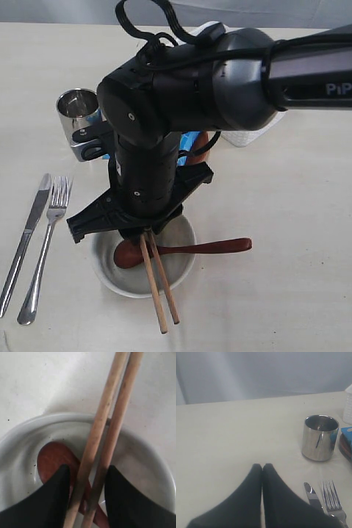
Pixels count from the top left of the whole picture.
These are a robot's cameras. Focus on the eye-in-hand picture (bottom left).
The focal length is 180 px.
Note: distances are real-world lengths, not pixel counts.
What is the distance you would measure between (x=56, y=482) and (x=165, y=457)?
11.5cm

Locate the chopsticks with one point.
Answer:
(120,407)

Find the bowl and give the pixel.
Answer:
(9,472)

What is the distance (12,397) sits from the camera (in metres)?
0.155

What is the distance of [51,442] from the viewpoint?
0.154m

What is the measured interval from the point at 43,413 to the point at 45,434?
0.067ft

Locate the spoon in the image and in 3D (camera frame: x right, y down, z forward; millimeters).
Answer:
(51, 460), at (-29, 16, 145)

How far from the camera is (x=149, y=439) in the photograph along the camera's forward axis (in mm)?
164

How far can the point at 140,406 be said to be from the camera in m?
0.155

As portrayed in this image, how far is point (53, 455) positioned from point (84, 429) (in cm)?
3.5

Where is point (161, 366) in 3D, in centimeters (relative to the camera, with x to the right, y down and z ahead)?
(5.8, -5.8, 14.4)

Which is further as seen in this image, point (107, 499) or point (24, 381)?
point (24, 381)

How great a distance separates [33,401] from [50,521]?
0.114 metres

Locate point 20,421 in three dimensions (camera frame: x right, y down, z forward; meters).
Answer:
(-0.061, -0.017, 0.162)

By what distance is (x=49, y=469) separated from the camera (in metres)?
0.144

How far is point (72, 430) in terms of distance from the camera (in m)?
0.159

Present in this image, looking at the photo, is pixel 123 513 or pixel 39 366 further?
pixel 39 366

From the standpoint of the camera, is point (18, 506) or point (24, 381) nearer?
point (18, 506)

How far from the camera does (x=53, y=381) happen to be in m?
0.150

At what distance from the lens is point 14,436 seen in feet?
0.403
